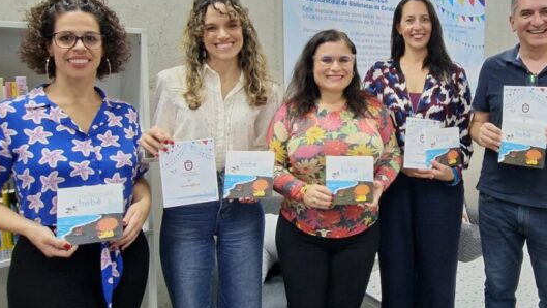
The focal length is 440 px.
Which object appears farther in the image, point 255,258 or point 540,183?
point 255,258

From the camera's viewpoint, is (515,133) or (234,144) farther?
(234,144)

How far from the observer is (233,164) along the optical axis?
1.54 m

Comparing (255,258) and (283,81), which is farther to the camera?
(283,81)

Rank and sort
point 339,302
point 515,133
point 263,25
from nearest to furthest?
point 515,133 → point 339,302 → point 263,25

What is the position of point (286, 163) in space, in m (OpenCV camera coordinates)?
(0.06, 0.03, 1.62)

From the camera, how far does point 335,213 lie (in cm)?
158

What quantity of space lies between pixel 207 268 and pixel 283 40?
1.56 m

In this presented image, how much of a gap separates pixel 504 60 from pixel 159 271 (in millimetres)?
2083

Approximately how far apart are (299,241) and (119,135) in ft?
2.27

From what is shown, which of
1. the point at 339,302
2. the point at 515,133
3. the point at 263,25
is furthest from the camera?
the point at 263,25

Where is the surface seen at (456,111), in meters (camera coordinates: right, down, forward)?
(0.72, -0.17, 1.61)

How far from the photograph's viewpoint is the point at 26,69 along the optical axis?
216 cm

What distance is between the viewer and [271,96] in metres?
1.72

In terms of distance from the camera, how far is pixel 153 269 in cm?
195

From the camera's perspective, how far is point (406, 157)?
5.02 feet

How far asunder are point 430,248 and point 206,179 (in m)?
0.88

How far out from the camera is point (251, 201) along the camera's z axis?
5.49 ft

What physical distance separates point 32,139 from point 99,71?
331 millimetres

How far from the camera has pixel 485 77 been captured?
1.60 metres

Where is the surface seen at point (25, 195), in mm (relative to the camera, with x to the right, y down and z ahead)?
(-670, 104, 1452)

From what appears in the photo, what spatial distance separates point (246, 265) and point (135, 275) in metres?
0.39

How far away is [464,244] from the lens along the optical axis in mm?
3283
